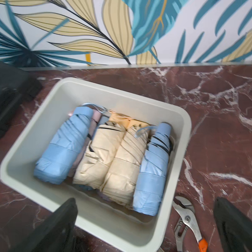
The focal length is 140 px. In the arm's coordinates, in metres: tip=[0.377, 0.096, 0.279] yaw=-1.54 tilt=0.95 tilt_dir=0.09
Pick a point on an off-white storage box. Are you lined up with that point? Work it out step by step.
Off-white storage box: at (20, 152)
Spot straight below the gripper: (154, 204)
Offset right in the image ≈ -0.248 m
Offset up in the image ≈ 0.079 m
Image right, in the arm's axes = (cos(yaw), sin(yaw)) = (cos(-1.54), sin(-1.54)) = (0.031, -1.000)
Image up, in the arm's axes = (-sin(yaw), cos(yaw)) = (1.000, 0.031)
Move = offset right × image right + offset up × image up = -0.248 × (0.031, -1.000) + 0.079 × (1.000, 0.031) = (0.071, 0.250) m
New position = tip + move = (0.377, 0.096) + (0.071, 0.250) = (0.448, 0.346) m
Distance to move = √(0.071² + 0.250²) = 0.260 m
Lined up (within 0.02 m)? 0.260 ≥ 0.02, so no
